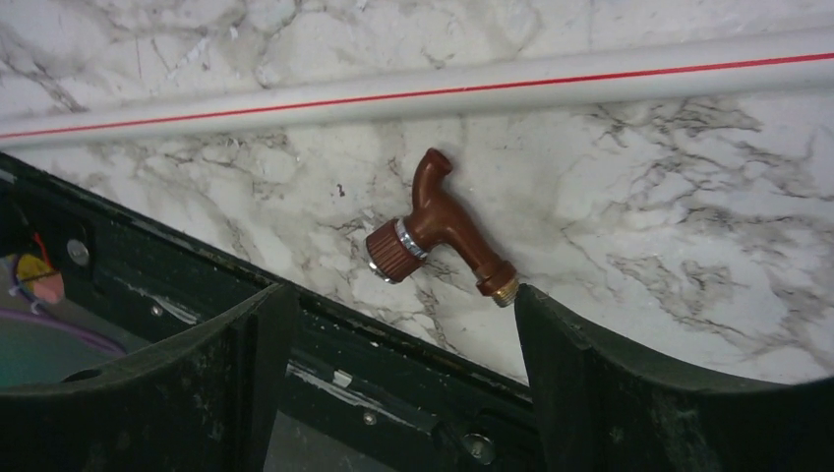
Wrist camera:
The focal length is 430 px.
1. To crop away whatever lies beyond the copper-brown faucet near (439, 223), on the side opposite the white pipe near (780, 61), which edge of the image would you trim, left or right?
Left.
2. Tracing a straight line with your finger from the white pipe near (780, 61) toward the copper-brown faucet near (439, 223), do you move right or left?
Left.
